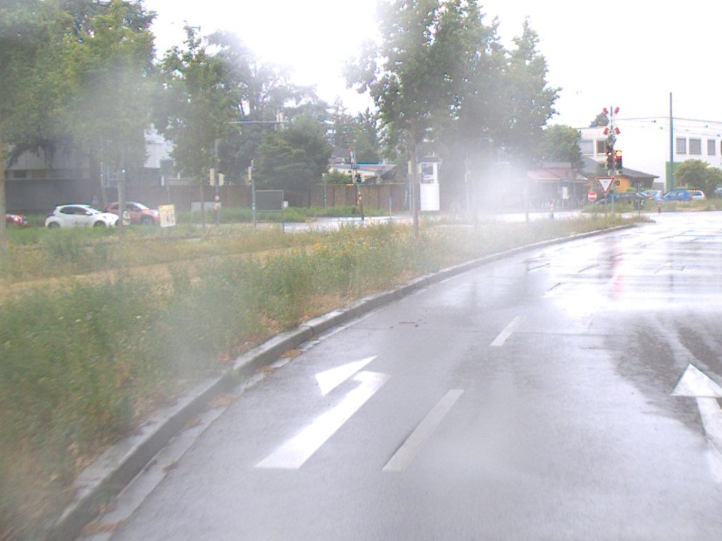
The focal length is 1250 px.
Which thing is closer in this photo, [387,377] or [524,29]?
[387,377]

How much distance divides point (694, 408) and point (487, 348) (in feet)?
12.7

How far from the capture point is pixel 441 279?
72.7 feet

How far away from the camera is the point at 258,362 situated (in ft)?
36.7

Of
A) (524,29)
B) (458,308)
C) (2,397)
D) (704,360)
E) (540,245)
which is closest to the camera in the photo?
(2,397)

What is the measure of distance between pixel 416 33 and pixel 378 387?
53.3 feet

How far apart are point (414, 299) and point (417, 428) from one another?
9942mm

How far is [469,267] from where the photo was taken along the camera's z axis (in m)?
25.4

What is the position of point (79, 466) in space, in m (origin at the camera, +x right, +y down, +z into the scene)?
(-1.37, 0.91, 6.35)

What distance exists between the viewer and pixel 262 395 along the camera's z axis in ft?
32.8

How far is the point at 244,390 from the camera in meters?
10.1

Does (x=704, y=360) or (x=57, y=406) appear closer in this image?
(x=57, y=406)

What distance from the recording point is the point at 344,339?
540 inches

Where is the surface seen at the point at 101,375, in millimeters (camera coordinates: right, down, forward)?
(-1515, 584, 7585)

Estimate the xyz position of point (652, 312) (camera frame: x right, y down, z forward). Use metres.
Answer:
(3.85, 0.54, 16.32)

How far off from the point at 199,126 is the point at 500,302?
23.0 metres

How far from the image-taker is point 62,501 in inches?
211

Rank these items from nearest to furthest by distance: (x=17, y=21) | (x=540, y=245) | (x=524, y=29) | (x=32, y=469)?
(x=32, y=469)
(x=17, y=21)
(x=540, y=245)
(x=524, y=29)

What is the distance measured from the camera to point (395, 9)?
2589 centimetres

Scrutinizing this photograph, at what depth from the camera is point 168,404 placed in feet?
28.7

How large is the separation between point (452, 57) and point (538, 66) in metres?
13.9

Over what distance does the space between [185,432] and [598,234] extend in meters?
38.9

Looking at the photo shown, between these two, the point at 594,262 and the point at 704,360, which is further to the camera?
the point at 594,262
